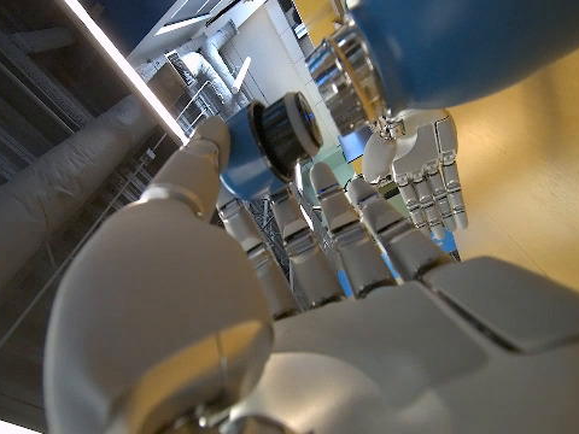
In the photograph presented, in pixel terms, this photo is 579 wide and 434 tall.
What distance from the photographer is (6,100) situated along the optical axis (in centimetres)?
232.7

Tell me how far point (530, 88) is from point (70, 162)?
243.8 cm

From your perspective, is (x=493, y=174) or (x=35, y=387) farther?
(x=35, y=387)

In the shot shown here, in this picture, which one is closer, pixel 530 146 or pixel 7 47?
pixel 530 146

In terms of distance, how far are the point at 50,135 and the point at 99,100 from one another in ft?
3.281

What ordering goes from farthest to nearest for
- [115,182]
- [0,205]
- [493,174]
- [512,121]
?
[115,182], [0,205], [493,174], [512,121]

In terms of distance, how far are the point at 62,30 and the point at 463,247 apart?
14.225 ft

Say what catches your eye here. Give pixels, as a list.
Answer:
- cap [267, 142]

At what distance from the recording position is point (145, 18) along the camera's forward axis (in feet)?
11.419

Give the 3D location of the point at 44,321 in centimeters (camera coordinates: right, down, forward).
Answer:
(-212.1, 82.8, 203.7)

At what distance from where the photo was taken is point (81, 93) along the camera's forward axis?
314.6cm

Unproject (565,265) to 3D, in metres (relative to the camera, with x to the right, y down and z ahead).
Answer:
(0.478, 0.081, 0.527)

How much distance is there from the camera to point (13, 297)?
6.104 feet

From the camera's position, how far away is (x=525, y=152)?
49.9cm

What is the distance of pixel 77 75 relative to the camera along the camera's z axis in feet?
10.403

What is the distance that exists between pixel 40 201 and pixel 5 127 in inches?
57.32

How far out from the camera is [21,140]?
7.632 feet

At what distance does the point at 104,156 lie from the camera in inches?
85.71
